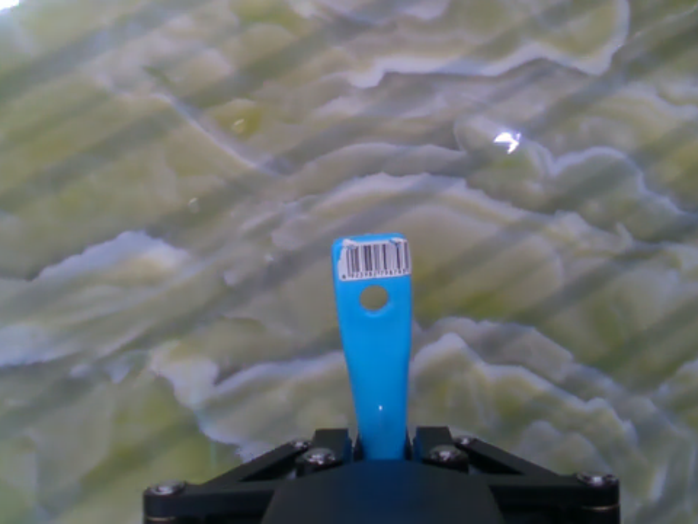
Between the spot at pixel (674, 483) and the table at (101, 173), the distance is 31.1 centimetres.
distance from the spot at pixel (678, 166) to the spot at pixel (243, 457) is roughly 25.0 centimetres
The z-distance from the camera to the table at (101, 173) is 28.5 centimetres.
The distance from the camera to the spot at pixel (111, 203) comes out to 28.6 centimetres.
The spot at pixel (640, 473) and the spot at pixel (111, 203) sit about 28.2 centimetres from each other.
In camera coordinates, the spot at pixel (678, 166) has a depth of 31.6 centimetres.
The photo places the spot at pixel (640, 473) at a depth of 32.4 centimetres.
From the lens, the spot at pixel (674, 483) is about 32.6 centimetres away.
